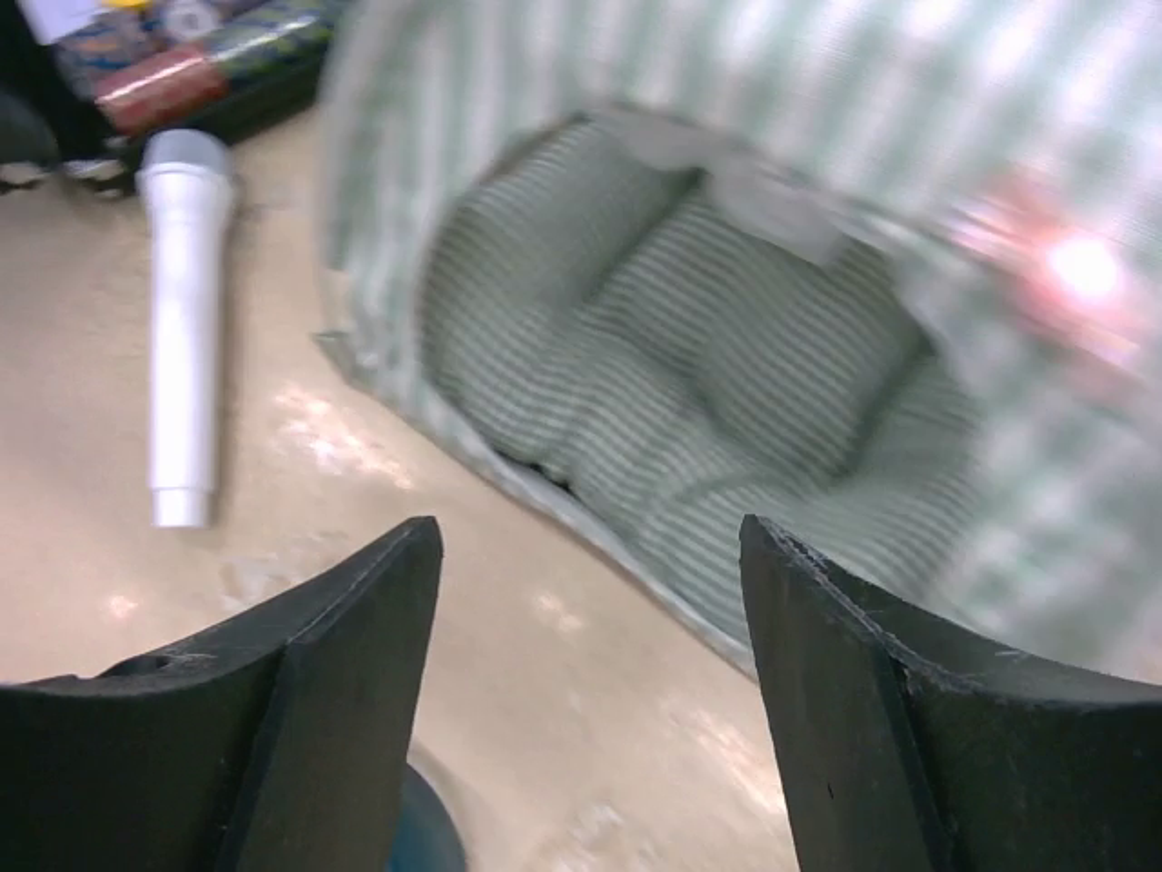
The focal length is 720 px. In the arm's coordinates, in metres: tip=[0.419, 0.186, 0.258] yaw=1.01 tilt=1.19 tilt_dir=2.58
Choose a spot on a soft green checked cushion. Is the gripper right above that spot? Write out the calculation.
Soft green checked cushion: pixel (692, 376)
Spot straight below the gripper: (590, 623)
Offset right in the picture ≈ 0.052 m
Offset up in the picture ≈ 0.119 m
Picture right, in the arm's axes = (cos(yaw), sin(yaw)) = (cos(1.01), sin(1.01)) = (0.532, 0.847)
Picture up, in the arm's axes = (-sin(yaw), cos(yaw)) = (-0.847, 0.532)
Move = offset right × picture right + offset up × picture up = 0.052 × (0.532, 0.847) + 0.119 × (-0.847, 0.532) = (-0.073, 0.107) m
Goal = tip + move = (0.419, 0.186) + (-0.073, 0.107) = (0.346, 0.293) m
Distance to move = √((-0.073)² + 0.107²) = 0.130 m
Lined up (within 0.02 m)? 0.130 ≥ 0.02, so no
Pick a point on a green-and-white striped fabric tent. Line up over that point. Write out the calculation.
Green-and-white striped fabric tent: pixel (897, 100)
Spot straight below the gripper: (590, 623)
Offset right in the picture ≈ 0.058 m
Offset up in the picture ≈ 0.074 m
Picture right, in the arm's axes = (cos(yaw), sin(yaw)) = (cos(1.01), sin(1.01)) = (0.532, 0.847)
Picture up, in the arm's axes = (-sin(yaw), cos(yaw)) = (-0.847, 0.532)
Move = offset right × picture right + offset up × picture up = 0.058 × (0.532, 0.847) + 0.074 × (-0.847, 0.532) = (-0.032, 0.088) m
Goal = tip + move = (0.419, 0.186) + (-0.032, 0.088) = (0.387, 0.274) m
Distance to move = √((-0.032)² + 0.088²) = 0.094 m
Already lined up (within 0.02 m)? 0.094 ≥ 0.02, so no
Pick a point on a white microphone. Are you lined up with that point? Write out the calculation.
White microphone: pixel (187, 173)
Spot straight below the gripper: (590, 623)
Offset right in the picture ≈ -0.229 m
Offset up in the picture ≈ 0.241 m
Picture right, in the arm's axes = (cos(yaw), sin(yaw)) = (cos(1.01), sin(1.01)) = (0.532, 0.847)
Picture up, in the arm's axes = (-sin(yaw), cos(yaw)) = (-0.847, 0.532)
Move = offset right × picture right + offset up × picture up = -0.229 × (0.532, 0.847) + 0.241 × (-0.847, 0.532) = (-0.326, -0.066) m
Goal = tip + move = (0.419, 0.186) + (-0.326, -0.066) = (0.093, 0.120) m
Distance to move = √((-0.326)² + (-0.066)²) = 0.333 m
Lined up (within 0.02 m)? 0.333 ≥ 0.02, so no
